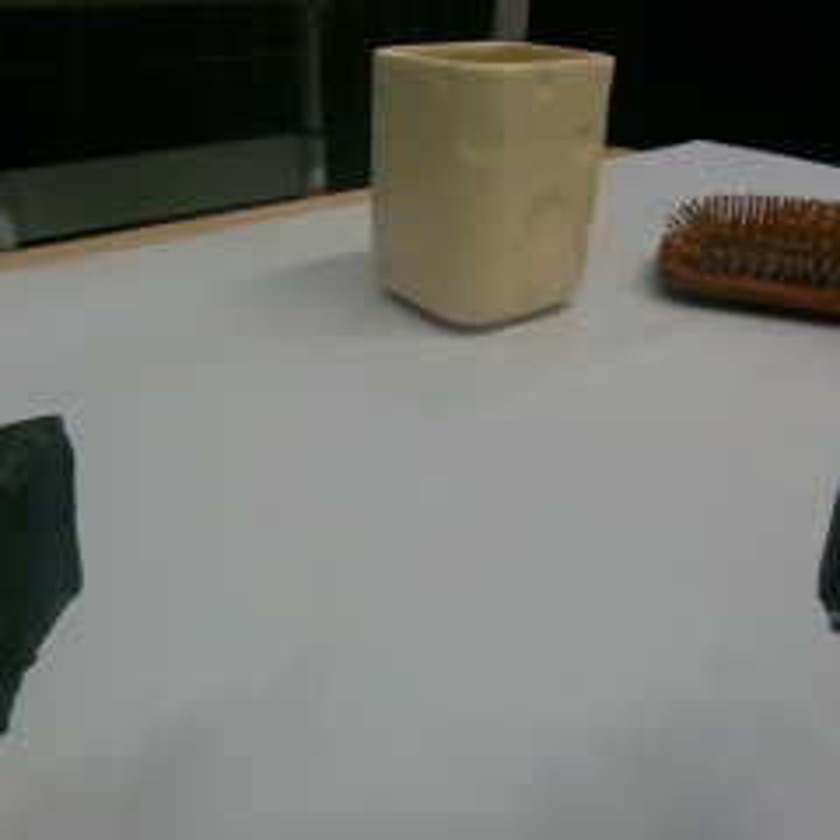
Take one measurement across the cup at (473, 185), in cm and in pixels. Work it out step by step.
True span ≈ 9.9 cm
Opposite edges: (372, 185), (596, 185)
Span in the image = 596 - 372 = 224 px
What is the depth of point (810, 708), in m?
0.173
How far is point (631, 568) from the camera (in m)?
0.212
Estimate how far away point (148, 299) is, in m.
0.379
